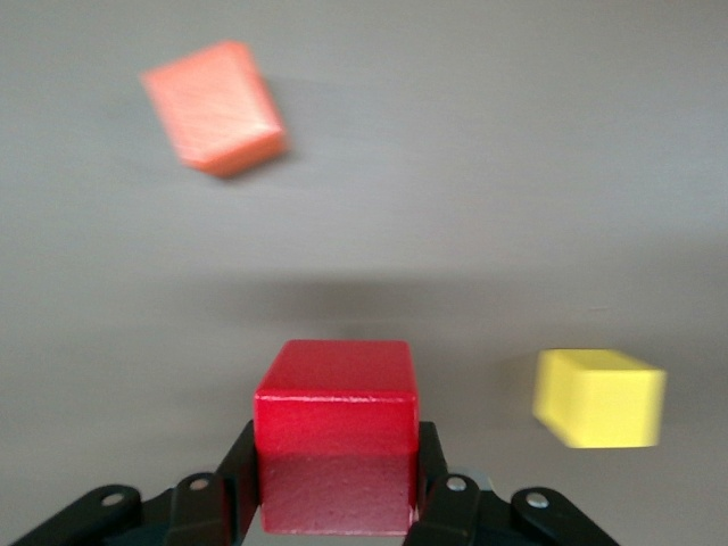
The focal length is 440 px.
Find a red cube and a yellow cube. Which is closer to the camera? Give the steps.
Red cube: pixel (336, 438), depth ≈ 13.5 cm
Yellow cube: pixel (598, 397), depth ≈ 26.4 cm
Comparison: 13.5 < 26.4
Closer to the camera: red cube
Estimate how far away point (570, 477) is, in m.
0.32
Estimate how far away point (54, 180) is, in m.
0.26
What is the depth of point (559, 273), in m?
0.30
